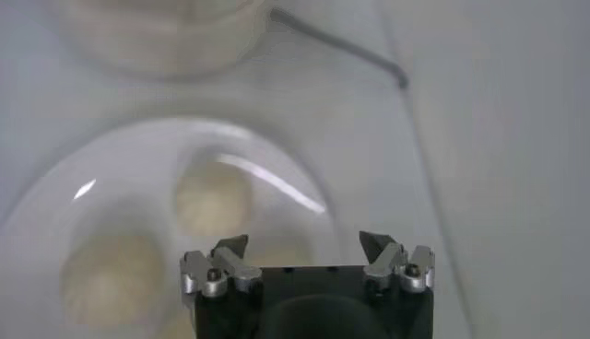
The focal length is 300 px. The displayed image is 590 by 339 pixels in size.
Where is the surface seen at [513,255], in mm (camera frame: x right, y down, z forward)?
(299, 112, 417)

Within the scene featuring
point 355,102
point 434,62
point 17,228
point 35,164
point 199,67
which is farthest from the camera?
point 434,62

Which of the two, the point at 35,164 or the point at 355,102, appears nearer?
the point at 35,164

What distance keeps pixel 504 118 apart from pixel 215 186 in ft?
1.60

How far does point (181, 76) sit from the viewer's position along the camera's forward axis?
0.39 meters

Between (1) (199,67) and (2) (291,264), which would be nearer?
(2) (291,264)

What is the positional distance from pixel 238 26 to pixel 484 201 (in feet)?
1.35

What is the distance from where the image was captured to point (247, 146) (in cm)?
35.7

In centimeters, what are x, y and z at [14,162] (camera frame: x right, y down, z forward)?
(-28.6, -1.3, 30.4)

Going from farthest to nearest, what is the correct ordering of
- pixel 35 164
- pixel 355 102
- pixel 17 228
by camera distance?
pixel 355 102
pixel 35 164
pixel 17 228

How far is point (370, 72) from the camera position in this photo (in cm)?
47.3

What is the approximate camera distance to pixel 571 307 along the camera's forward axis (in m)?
0.41

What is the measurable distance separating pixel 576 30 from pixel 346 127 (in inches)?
25.22

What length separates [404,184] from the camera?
41.5 centimetres

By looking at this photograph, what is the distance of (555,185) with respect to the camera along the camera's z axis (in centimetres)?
48.7

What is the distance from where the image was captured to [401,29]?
1.714ft

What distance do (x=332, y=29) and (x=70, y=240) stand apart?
448 mm

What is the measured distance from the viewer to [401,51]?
19.81 inches

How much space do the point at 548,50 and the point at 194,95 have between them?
694mm

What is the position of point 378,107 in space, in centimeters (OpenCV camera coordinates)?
(12.1, -10.1, 45.1)

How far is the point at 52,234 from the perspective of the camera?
10.95 inches

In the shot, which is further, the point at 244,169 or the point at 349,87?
the point at 349,87

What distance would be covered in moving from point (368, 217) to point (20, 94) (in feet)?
1.38
